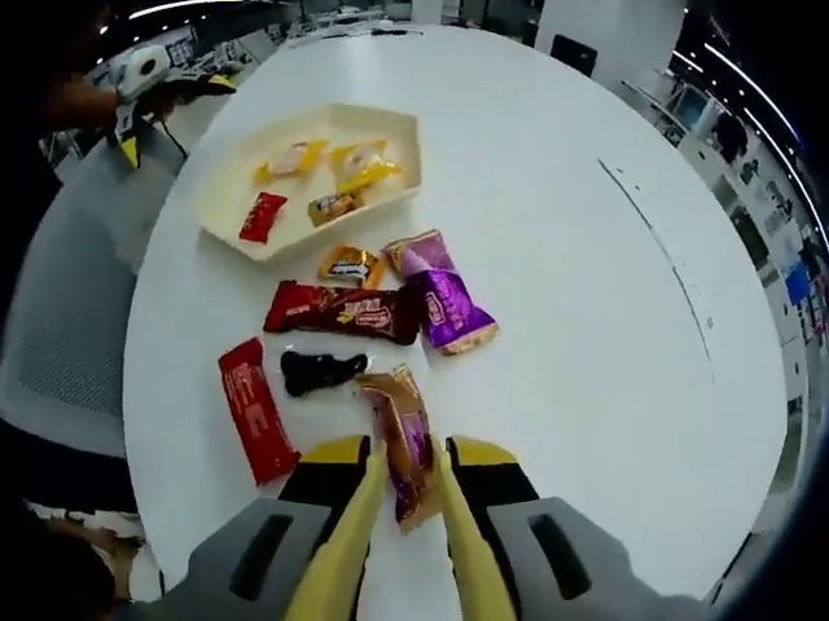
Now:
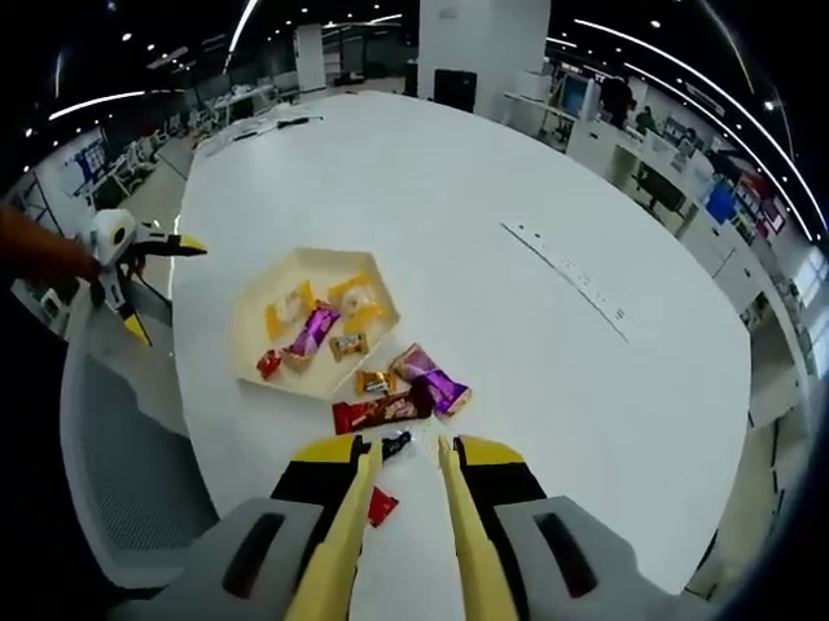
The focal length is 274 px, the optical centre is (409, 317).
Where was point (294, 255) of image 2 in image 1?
[327, 112]
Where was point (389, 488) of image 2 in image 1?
[301, 434]
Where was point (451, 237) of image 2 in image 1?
[531, 144]
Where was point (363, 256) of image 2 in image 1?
[406, 121]
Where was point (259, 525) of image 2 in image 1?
on the gripper
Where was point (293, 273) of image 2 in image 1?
[319, 129]
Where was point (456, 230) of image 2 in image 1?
[540, 141]
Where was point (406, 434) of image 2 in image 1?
[361, 358]
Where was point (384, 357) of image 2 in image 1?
[380, 234]
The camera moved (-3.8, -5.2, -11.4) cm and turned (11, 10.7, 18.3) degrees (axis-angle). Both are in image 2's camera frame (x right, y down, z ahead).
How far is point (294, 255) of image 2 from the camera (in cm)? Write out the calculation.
Same point in image 1: (327, 112)
Lens distortion: too large to triangulate
Estimated depth ≈ 35.7 cm
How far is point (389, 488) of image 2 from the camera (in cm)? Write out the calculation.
Same point in image 1: (301, 434)
Lens distortion: too large to triangulate
Estimated depth ≈ 22.5 cm
